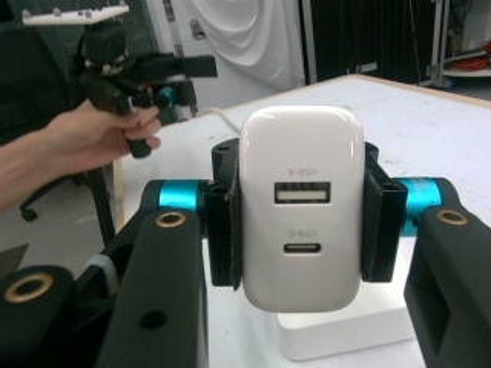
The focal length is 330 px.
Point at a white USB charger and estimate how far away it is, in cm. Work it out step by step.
Position in the image: (301, 207)
Edge pixels: (302, 106), (302, 312)
Apparent size = 312 − 106 = 206 px
True size ≈ 5.9 cm
Distance = focal length × true size / apparent size = 330 × 5.9 / 206 = 9.5 cm
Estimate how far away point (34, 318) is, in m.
0.050
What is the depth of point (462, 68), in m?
2.622
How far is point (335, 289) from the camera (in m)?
0.096
